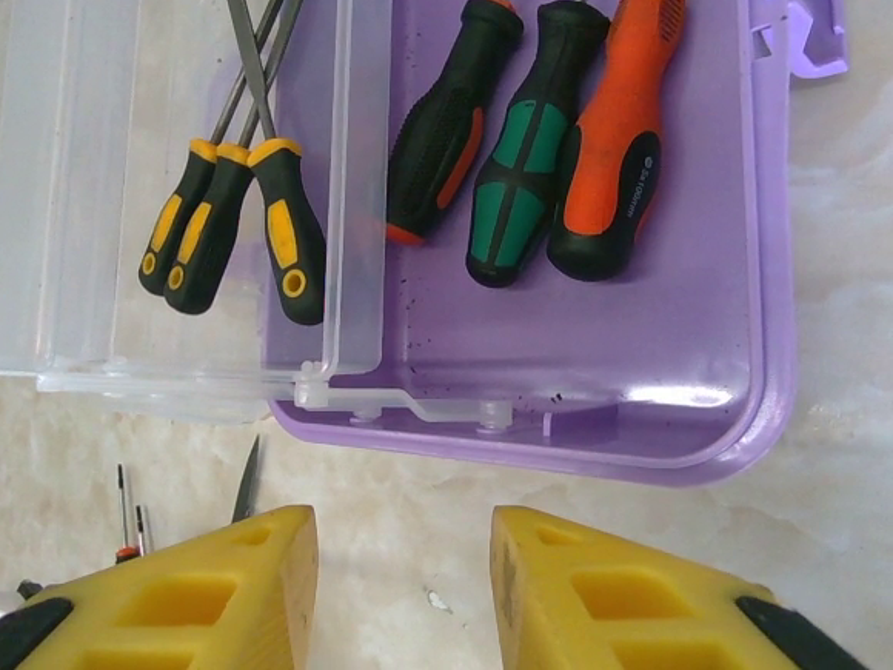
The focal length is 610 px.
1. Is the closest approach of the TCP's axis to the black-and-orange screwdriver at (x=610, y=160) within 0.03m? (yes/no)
no
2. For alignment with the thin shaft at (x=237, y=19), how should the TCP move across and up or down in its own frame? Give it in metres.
0.059m left, 0.071m up
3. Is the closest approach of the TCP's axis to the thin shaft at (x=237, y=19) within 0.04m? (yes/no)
no
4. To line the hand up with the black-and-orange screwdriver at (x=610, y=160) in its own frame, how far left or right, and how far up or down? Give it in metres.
0.064m right, 0.032m up
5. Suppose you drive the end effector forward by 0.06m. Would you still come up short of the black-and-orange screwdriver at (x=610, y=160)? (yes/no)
yes
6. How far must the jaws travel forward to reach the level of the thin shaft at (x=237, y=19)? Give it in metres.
~0.172m
